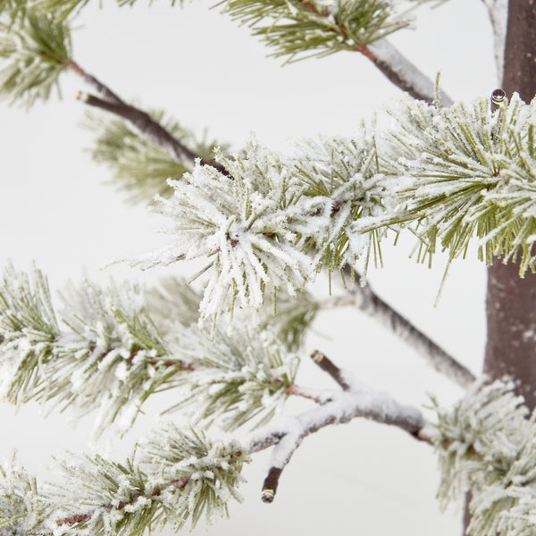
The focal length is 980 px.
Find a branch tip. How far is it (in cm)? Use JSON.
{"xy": [330, 368], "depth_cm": 52.6}
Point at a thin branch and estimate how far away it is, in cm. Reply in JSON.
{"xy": [334, 416], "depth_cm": 49.8}
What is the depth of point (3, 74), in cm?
63.8
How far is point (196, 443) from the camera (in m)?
0.460
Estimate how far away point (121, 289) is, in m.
0.508
